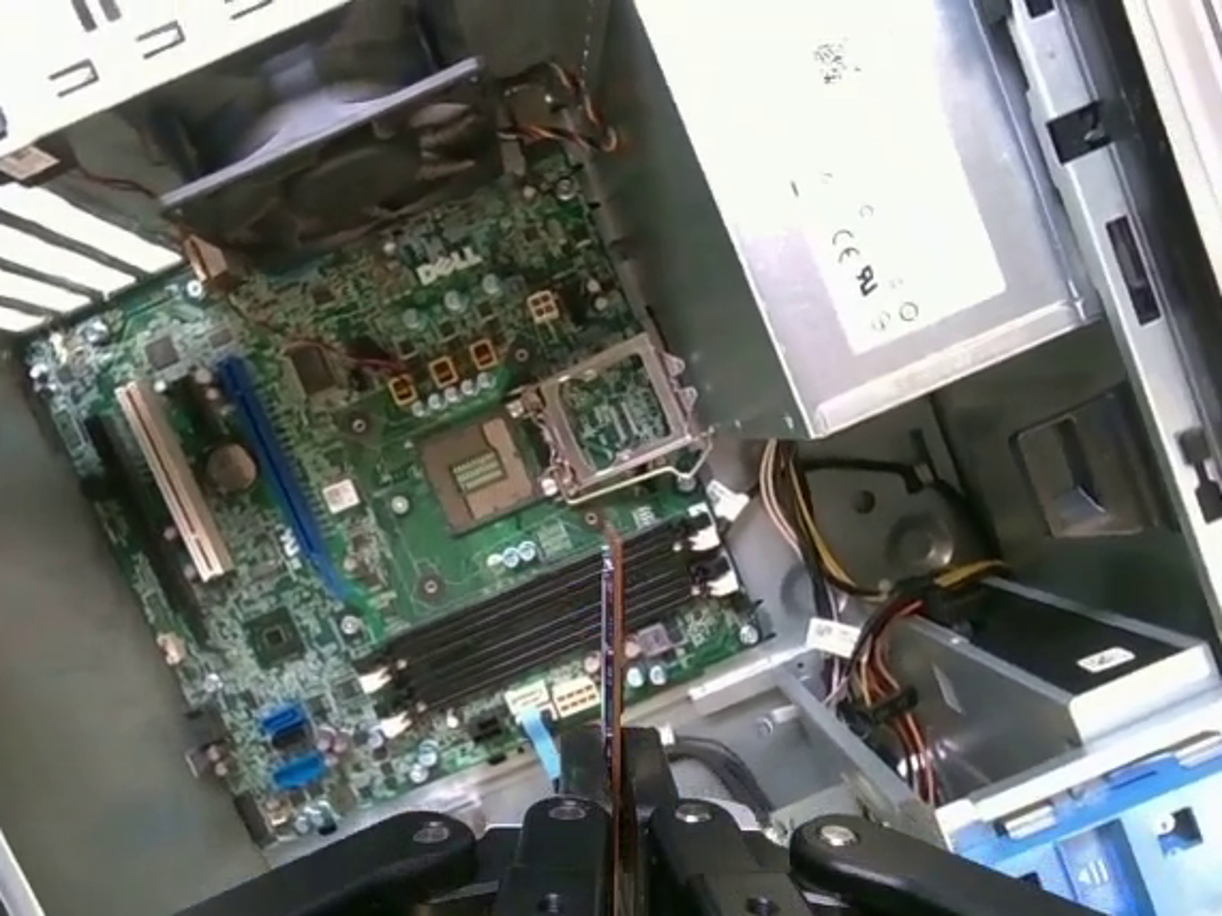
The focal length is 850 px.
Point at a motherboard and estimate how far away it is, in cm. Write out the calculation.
Pixel: (362, 465)
Edges: (140, 598), (683, 372)
Size in pixels = √((683 - 140)² + (598 - 372)²) = 588 px
True size ≈ 24.9 cm
Depth = focal length · true size / size in pixels = 850 · 24.9 / 588 = 36.0 cm
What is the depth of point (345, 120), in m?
0.207
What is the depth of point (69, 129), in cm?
19.6
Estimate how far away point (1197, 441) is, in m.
0.208
